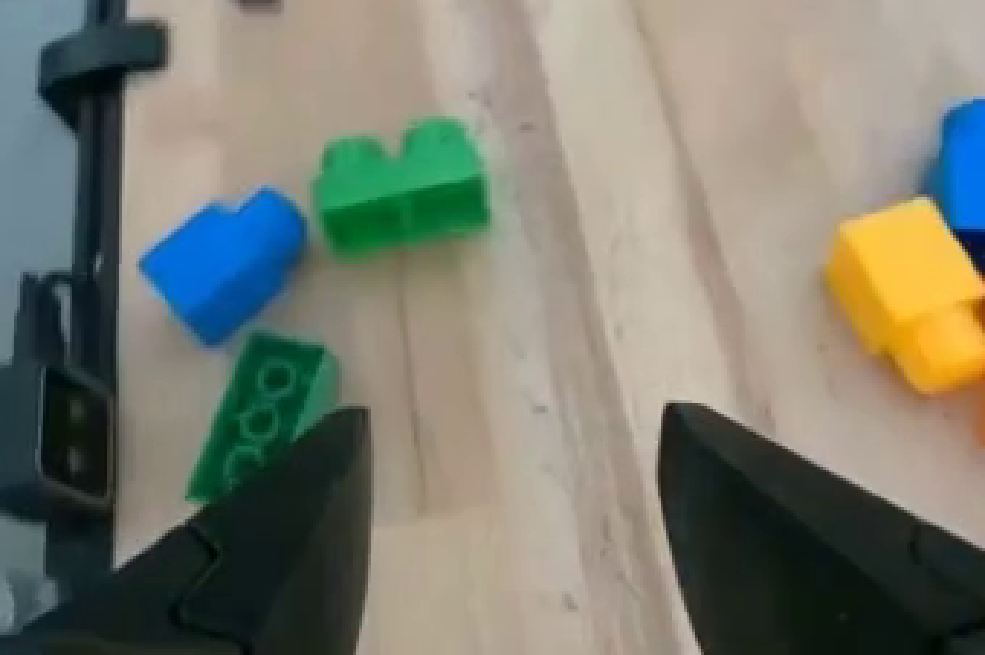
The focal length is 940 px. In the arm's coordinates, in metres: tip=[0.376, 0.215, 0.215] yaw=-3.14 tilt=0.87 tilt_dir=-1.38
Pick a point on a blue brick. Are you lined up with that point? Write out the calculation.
Blue brick: pixel (221, 262)
Spot straight below the gripper: (603, 651)
Error right in the picture ~ -0.123 m
Error up in the picture ~ 0.129 m
Picture right, in the arm's axes = (cos(yaw), sin(yaw)) = (cos(-3.14), sin(-3.14)) = (-1.000, -0.002)
Picture up, in the arm's axes = (-sin(yaw), cos(yaw)) = (0.002, -1.000)
Move = error right * picture right + error up * picture up = -0.123 * (-1.000, -0.002) + 0.129 * (0.002, -1.000) = (0.123, -0.129) m
Goal = tip + move = (0.376, 0.215) + (0.123, -0.129) = (0.499, 0.086) m
Distance to move = sqrt(0.123**2 + (-0.129)**2) = 0.178 m
Lined up (within 0.02 m)? 0.178 >= 0.02, so no
